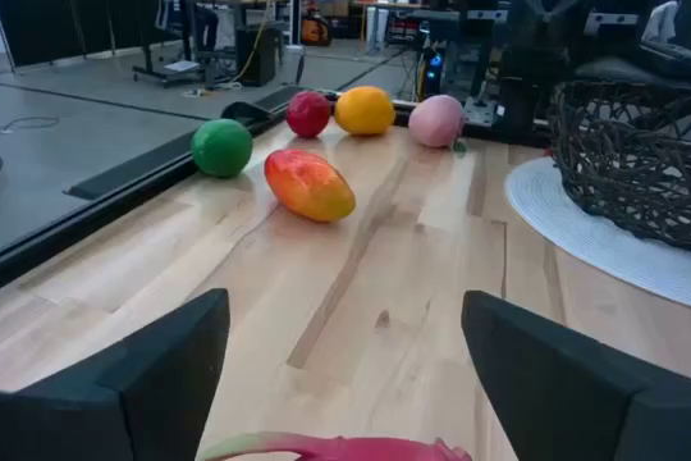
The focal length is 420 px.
Pushing the basket at pixel (632, 129) from its right side in the image, would it travel toward the middle or the edge of the photo? The middle
If the camera swivels sideways, in which direction, left or right, is the basket at pixel (632, 129) lost before it is ever centred? Left
